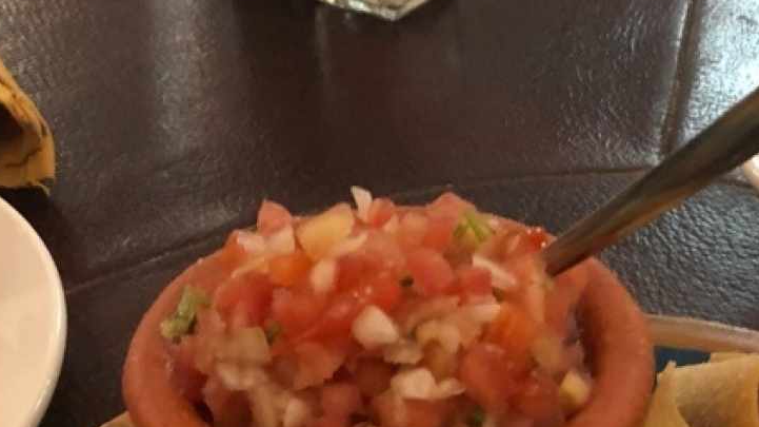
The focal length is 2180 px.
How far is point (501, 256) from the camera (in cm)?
48.2
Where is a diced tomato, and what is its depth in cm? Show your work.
Pixel: (357, 377)
Endpoints: (175, 345), (576, 333)
Size in the image = √((576 − 175)² + (345 − 333)²) = 401 px
Actual size ≈ 8.5 cm
Depth = focal length × actual size / size in the image = 2180 × 8.5 / 401 = 46.2 cm
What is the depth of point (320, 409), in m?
0.46
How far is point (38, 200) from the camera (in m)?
0.69
